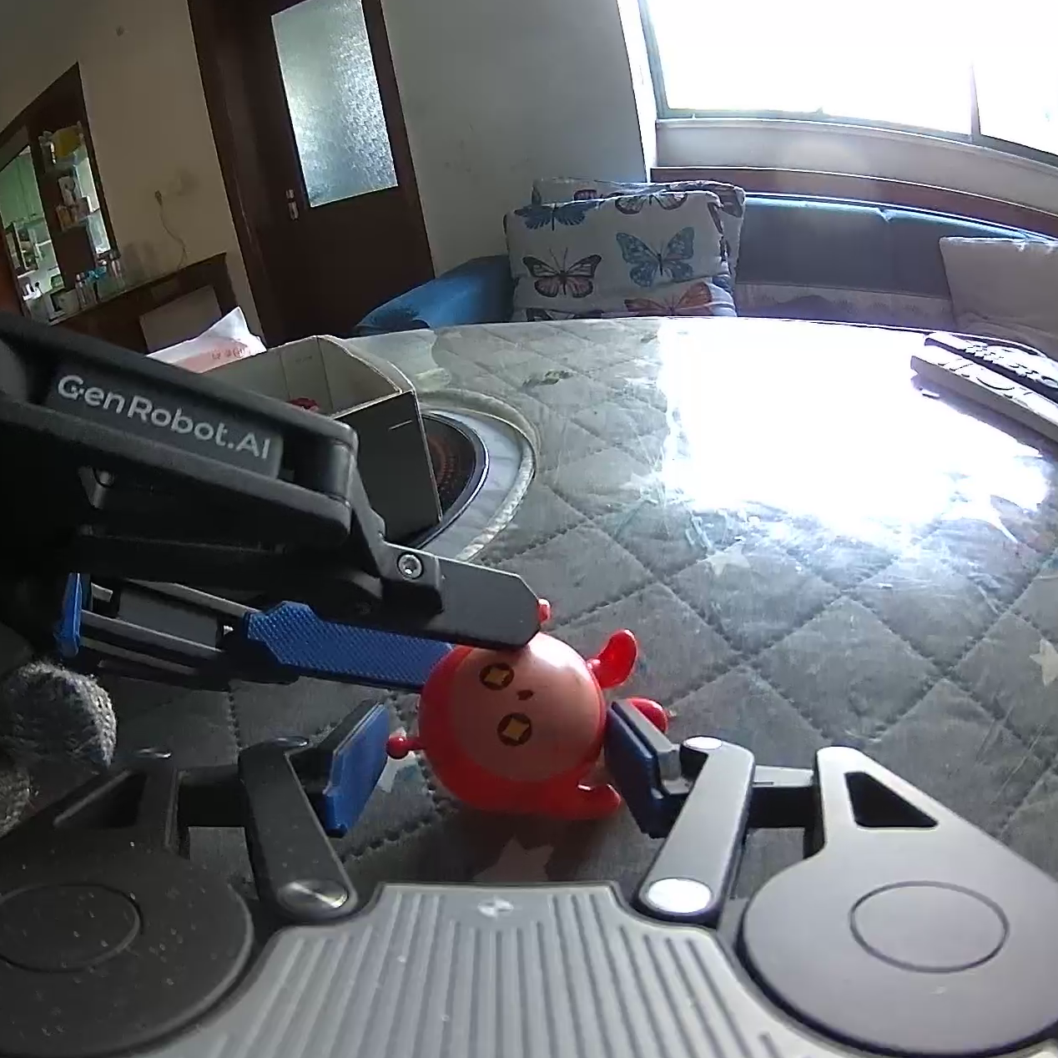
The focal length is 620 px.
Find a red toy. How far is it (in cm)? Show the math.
Pixel: (511, 730)
Edges: (501, 811), (517, 651)
Apparent size = √((517 - 501)² + (811 - 651)²) = 161 px
True size ≈ 3.5 cm
Depth = focal length · true size / apparent size = 620 · 3.5 / 161 = 13.5 cm
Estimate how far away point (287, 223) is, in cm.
226.8
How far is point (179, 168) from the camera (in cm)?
200.6
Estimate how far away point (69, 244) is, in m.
2.497
